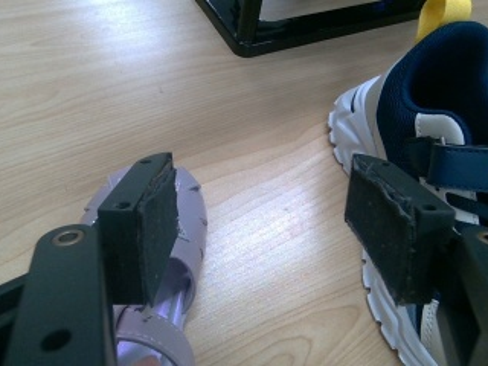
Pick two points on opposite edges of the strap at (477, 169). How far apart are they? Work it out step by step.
Real span ≈ 2.0 cm
Opposite edges: (477, 190), (479, 146)
Span in the image = √((479 - 477)² + (190 - 146)²) = 44 px
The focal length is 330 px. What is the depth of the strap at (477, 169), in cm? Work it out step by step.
Distance = focal length × real span / span in the image = 330 × 2.0 / 44 = 15.0 cm
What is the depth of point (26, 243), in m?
0.191
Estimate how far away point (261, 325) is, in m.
0.186
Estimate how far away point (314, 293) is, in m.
0.200
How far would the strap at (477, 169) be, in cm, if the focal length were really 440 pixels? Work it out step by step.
Distance = focal length × real span / span in the image = 440 × 2.0 / 44 = 20.0 cm
